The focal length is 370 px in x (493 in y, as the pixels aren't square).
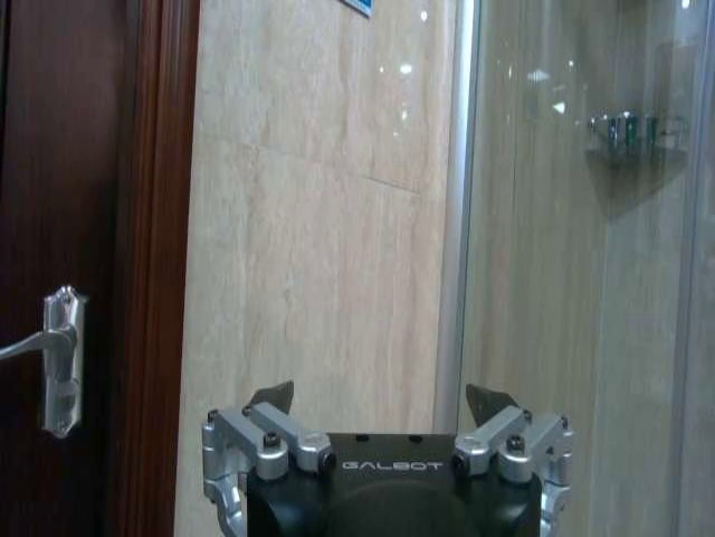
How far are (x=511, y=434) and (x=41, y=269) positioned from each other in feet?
1.79

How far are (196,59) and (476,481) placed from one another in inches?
18.37

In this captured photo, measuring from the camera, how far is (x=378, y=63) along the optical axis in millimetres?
620

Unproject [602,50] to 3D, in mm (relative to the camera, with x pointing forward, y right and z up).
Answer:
(552, 366, 252)

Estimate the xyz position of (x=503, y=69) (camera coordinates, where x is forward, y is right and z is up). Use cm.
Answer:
(68.5, 26.4, 28.5)

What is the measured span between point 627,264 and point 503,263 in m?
0.19

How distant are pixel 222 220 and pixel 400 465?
42.2 centimetres

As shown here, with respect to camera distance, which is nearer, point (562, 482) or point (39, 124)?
point (562, 482)

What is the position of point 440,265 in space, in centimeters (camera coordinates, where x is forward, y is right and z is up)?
(72.3, 15.4, 0.7)

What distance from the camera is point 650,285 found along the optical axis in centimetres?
48.5

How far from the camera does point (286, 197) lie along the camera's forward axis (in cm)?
52.8

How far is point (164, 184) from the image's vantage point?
42.1cm

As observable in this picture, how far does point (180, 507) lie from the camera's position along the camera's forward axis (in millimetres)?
460

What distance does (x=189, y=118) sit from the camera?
43.2 cm

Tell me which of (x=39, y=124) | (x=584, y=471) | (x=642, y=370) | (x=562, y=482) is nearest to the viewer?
(x=562, y=482)

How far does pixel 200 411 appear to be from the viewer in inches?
18.48

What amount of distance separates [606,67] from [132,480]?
769 mm

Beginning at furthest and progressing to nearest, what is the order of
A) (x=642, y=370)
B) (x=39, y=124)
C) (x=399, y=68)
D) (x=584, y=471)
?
(x=399, y=68) → (x=584, y=471) → (x=642, y=370) → (x=39, y=124)

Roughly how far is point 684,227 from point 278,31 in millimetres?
576

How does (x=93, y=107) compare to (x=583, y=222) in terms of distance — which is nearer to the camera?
(x=93, y=107)

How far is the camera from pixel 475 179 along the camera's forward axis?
2.338 ft

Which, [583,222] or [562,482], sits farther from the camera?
[583,222]

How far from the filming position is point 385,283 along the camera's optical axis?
641mm
